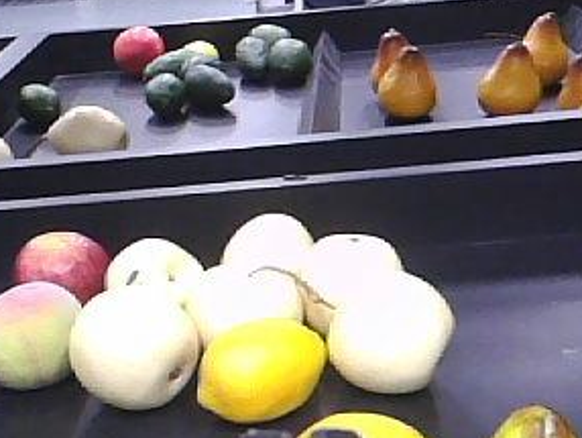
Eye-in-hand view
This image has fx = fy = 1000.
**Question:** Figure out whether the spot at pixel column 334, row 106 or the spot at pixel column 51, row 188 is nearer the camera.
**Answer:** spot at pixel column 51, row 188

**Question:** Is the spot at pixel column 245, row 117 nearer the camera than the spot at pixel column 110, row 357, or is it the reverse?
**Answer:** spot at pixel column 110, row 357

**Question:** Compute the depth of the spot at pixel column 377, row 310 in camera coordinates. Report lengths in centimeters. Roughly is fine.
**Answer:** 65

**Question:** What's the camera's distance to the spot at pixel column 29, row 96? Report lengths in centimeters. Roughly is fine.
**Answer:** 136

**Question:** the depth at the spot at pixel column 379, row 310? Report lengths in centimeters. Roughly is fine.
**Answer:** 65

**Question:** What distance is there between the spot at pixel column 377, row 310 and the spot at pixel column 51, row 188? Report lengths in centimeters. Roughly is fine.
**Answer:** 46

